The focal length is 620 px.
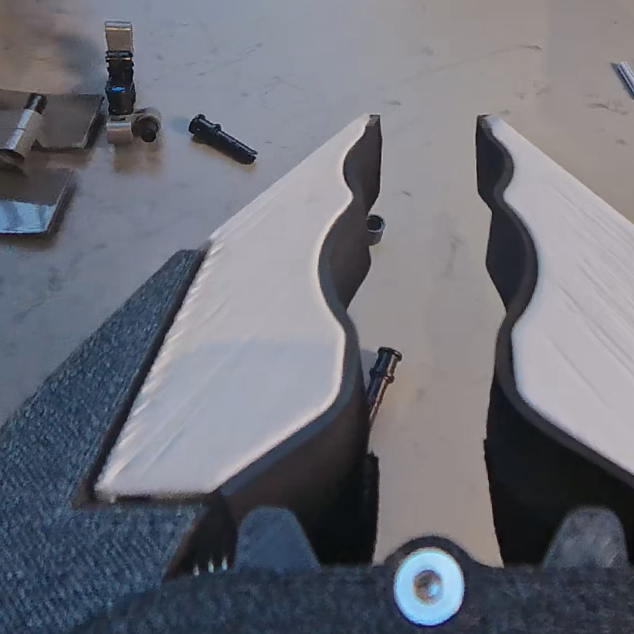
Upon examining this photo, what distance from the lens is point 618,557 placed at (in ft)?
0.192

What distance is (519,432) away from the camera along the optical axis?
7.3 centimetres

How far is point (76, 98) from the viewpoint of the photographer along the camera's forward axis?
0.220 m

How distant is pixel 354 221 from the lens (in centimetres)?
10.1

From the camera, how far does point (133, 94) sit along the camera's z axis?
20.6cm

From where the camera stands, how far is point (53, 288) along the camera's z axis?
0.627ft

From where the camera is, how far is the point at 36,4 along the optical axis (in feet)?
0.785

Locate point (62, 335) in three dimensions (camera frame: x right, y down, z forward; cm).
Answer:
(-6.5, 0.2, 18.5)

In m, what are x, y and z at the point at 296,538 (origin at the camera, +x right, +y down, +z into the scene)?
(-0.001, 0.019, 0.065)

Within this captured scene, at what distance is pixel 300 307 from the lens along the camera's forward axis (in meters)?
0.087

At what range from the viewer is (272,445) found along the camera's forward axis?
0.073 m
